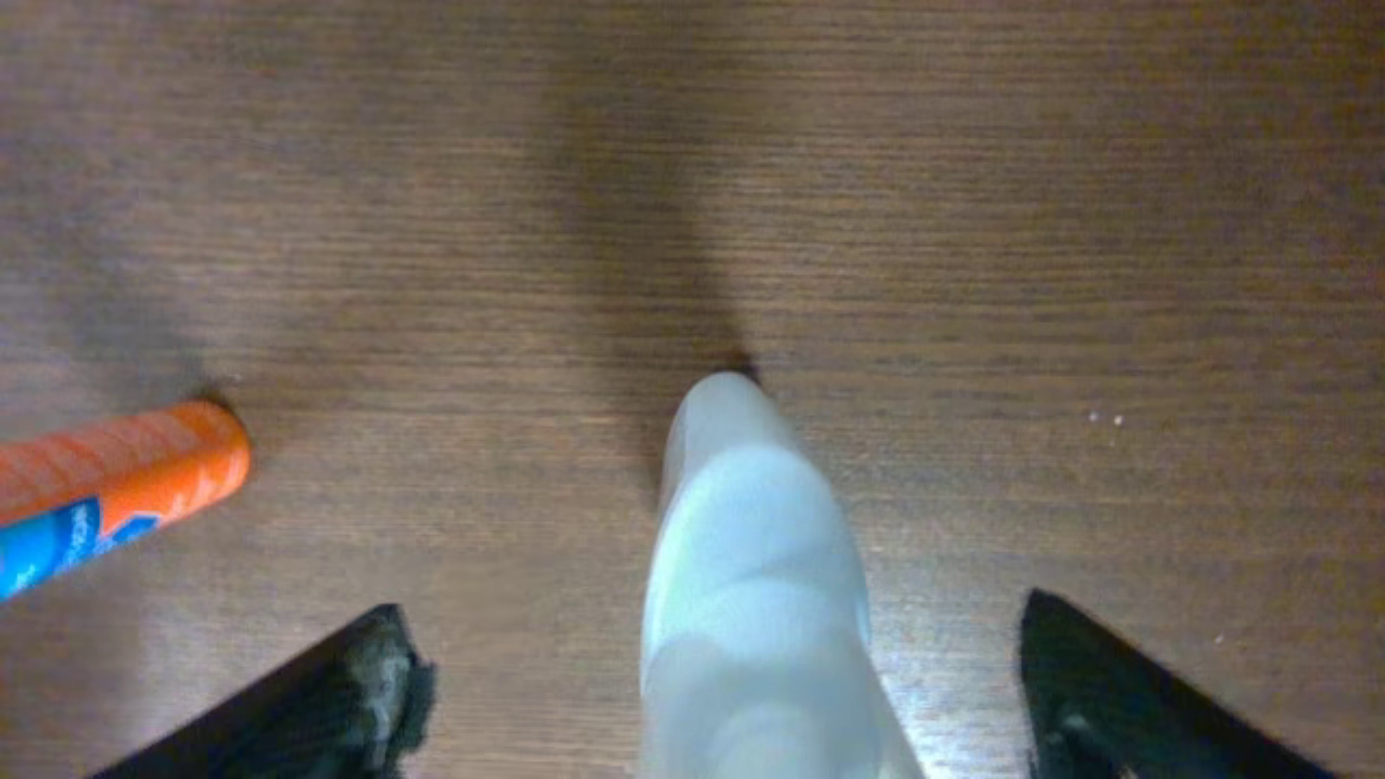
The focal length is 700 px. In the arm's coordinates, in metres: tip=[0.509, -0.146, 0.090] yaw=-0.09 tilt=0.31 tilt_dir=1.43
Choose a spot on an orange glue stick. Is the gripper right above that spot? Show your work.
Orange glue stick: at (102, 479)
Going straight down, the gripper lands at: (684, 645)
Error right in the picture ≈ -0.119 m
Error up in the picture ≈ 0.010 m
Picture right, in the arm's axes = (cos(yaw), sin(yaw)) = (cos(-0.09), sin(-0.09)) = (0.996, -0.090)
Picture up, in the arm's axes = (-sin(yaw), cos(yaw)) = (0.090, 0.996)
Move = error right · picture right + error up · picture up = -0.119 · (0.996, -0.090) + 0.010 · (0.090, 0.996) = (-0.118, 0.021) m
Goal = tip + move = (0.509, -0.146) + (-0.118, 0.021) = (0.391, -0.125) m
Distance to move = √((-0.118)² + 0.021²) = 0.120 m
Lined up (within 0.02 m)? 0.120 ≥ 0.02, so no
